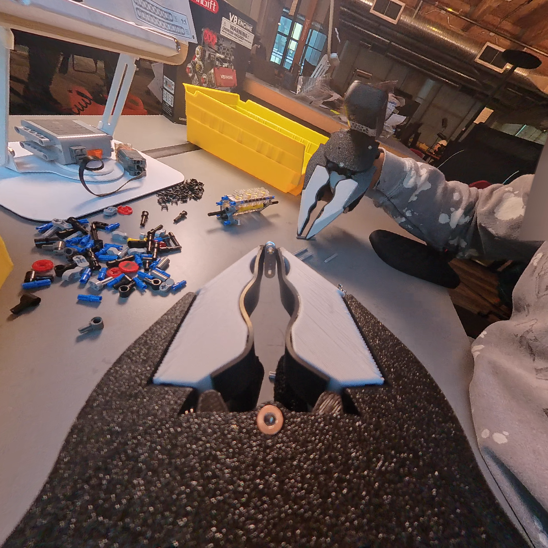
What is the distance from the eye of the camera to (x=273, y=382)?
0.190 metres

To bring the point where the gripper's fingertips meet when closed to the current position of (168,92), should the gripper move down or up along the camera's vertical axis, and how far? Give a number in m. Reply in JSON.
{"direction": "up", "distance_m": 0.428}

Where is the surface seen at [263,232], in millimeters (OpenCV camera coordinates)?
(-16, -64, 356)

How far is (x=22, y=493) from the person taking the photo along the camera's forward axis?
10.9 centimetres

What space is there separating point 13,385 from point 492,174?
1.650 m

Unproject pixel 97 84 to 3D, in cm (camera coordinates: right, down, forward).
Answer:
(-121.5, -130.2, 158.2)

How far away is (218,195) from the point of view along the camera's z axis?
0.391m

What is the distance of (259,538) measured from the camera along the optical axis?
3.7cm

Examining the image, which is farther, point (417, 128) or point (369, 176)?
point (417, 128)

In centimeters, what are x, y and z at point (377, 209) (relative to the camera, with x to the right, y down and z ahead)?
(29.6, -18.5, 65.8)

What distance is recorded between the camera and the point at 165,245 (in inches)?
10.15

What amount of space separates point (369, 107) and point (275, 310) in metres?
0.237

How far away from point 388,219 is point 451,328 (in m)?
0.362

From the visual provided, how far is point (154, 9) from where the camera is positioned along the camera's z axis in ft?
0.859

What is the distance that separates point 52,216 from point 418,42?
7.163 metres

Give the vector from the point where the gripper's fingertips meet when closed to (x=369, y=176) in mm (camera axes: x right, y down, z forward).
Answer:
(132, -120, 166)

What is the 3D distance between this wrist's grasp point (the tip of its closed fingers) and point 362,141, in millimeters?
267

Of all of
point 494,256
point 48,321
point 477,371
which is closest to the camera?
point 48,321

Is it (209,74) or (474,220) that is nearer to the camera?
(474,220)

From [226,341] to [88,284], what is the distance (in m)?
0.186

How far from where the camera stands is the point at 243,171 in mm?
512

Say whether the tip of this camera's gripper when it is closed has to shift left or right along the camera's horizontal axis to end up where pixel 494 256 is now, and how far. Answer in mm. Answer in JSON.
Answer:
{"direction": "right", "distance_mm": 399}

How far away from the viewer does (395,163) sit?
0.376m

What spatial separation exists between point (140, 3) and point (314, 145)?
43.6 cm

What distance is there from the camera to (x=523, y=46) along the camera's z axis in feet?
14.203

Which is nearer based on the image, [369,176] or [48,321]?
[48,321]

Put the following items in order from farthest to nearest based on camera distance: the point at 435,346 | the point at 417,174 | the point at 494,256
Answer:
the point at 494,256
the point at 417,174
the point at 435,346
